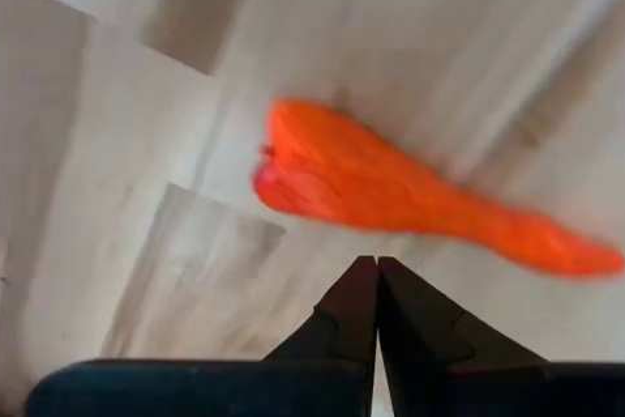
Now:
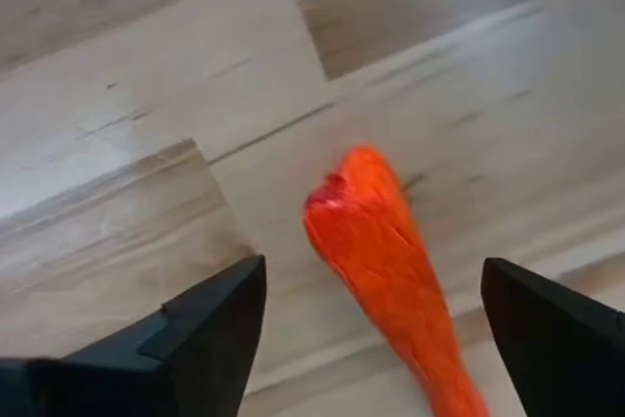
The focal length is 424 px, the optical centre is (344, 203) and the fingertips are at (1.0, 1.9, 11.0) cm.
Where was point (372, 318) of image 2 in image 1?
[376, 228]
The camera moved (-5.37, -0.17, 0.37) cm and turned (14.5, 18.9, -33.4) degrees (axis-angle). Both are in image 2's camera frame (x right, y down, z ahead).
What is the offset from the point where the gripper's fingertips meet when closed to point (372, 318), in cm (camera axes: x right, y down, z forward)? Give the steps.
Same point in image 1: (376, 228)
Lens distortion: small
Without the rotation = (376, 228) rotated by (-14.5, -18.9, 33.4) degrees = (185, 310)
Parallax in x = 185 - 372 = -187 px
Pixels from centre = 185 - 344 = -159 px
Depth = (focal length * move right - pixels from centre * move ahead) / parallax = (424 * (-5.37) - (-159) * 0.37) / (-187) = (-2276.88 - (-58.83)) / (-187) = -2218.05 / (-187) = 11.9 cm
Right of the camera = (x - centre x) * depth / focal length = (372 - 344) * 11.9 / 424 = 0.8 cm
Down from the camera = (y - centre y) * depth / focal length = (318 - 203) * 11.9 / 424 = 3.2 cm
Offset = (right, down, depth) - fingertips = (0.8, 3.2, 11.9) - (1.0, 1.9, 11.0) = (-0.2, 1.3, 0.9) cm
Would the fingertips close on that exact spot? maybe
